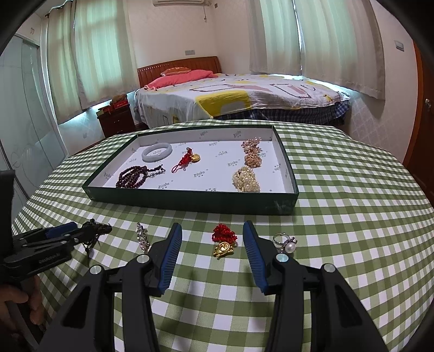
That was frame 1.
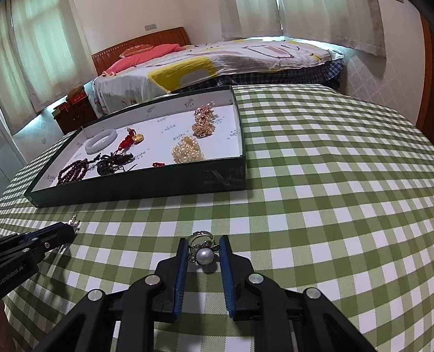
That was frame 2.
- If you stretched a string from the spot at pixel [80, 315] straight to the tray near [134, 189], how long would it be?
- about 13.4 cm
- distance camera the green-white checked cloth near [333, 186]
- about 15.0 cm
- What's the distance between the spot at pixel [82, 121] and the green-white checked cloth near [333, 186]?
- about 232.3 cm
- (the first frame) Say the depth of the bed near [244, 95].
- about 55.9 cm
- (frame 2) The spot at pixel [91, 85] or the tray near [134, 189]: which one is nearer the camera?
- the tray near [134, 189]
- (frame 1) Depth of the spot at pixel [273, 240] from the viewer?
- about 15.9 cm
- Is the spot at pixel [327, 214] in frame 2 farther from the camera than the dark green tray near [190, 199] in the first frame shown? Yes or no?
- no
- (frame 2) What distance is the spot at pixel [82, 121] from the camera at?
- about 169.7 cm
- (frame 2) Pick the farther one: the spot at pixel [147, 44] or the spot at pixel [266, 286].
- the spot at pixel [147, 44]
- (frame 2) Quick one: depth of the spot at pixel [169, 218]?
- about 15.3 cm
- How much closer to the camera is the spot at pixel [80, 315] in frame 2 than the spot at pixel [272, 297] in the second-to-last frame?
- 7.3 cm
